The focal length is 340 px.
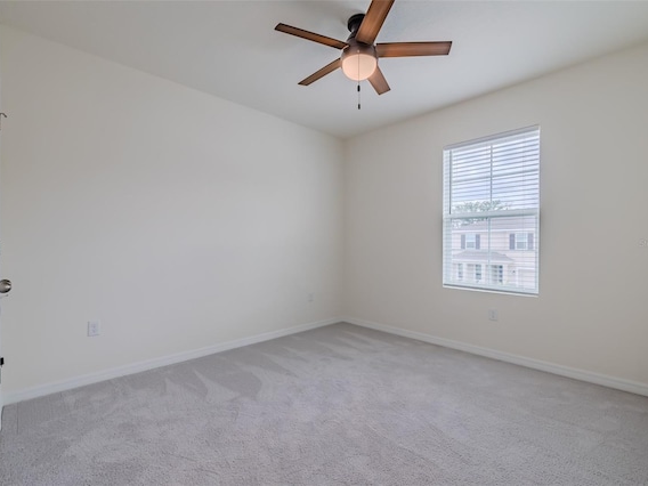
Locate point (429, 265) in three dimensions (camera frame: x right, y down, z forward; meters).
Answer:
(1.19, 0.25, 3.89)

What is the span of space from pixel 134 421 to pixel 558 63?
409 cm

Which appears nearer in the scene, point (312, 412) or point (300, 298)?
point (312, 412)

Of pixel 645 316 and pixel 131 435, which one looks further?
pixel 645 316

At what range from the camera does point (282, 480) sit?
5.33 ft

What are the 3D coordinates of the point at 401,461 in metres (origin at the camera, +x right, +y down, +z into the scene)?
(0.40, 1.13, 1.79)

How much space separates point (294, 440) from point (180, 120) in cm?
284

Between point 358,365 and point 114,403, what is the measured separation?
1945 mm

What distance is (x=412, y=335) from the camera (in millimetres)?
4012

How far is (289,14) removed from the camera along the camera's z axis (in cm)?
224

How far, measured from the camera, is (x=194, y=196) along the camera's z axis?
3.28 m

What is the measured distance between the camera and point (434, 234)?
3.85m

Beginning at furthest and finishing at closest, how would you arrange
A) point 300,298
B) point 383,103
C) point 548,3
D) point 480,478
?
point 300,298 > point 383,103 > point 548,3 > point 480,478

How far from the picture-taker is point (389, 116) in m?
3.98

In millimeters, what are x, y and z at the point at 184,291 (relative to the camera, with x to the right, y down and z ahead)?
(-1328, 459, 3215)

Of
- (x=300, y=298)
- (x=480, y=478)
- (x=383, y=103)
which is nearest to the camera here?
(x=480, y=478)

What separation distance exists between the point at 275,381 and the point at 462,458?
1459mm

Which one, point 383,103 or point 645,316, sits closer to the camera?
point 645,316

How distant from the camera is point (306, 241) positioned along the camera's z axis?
4.37 metres

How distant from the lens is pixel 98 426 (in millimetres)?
2052

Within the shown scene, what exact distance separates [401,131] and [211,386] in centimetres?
339

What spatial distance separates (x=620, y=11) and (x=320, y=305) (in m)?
3.80

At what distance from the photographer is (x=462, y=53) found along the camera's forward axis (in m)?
2.66
